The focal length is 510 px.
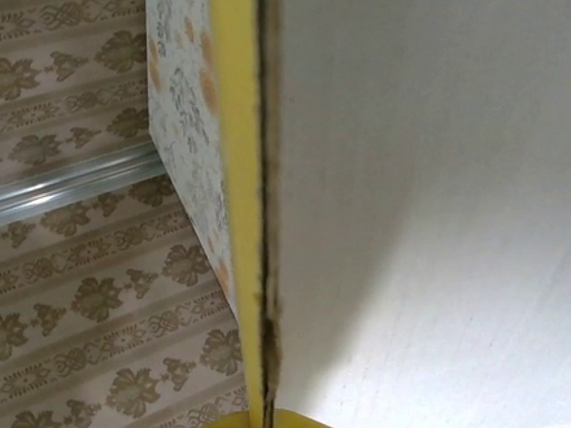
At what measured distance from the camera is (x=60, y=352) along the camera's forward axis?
25.92 inches

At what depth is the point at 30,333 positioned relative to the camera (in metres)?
0.659

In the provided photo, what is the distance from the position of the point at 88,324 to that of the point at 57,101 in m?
0.301

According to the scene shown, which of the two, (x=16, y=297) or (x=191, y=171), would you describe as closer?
(x=191, y=171)

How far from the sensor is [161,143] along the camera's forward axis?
697 mm

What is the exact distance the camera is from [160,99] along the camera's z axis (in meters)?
0.619

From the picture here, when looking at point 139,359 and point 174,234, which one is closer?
point 139,359

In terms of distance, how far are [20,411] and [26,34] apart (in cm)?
45.8

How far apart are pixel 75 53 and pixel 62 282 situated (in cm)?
31.7

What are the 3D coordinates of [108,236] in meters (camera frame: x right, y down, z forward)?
(-0.265, 0.034, 0.743)

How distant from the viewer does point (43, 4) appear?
497mm

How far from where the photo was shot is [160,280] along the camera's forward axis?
28.83 inches

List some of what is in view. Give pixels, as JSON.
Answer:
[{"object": "cardboard panel", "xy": [460, 192]}]

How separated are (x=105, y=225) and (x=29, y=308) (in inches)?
6.32

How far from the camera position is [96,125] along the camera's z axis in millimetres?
694

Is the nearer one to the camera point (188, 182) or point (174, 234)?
point (188, 182)

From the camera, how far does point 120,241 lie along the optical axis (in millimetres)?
744

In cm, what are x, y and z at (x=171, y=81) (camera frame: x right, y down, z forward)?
(-12.2, -14.2, 54.5)
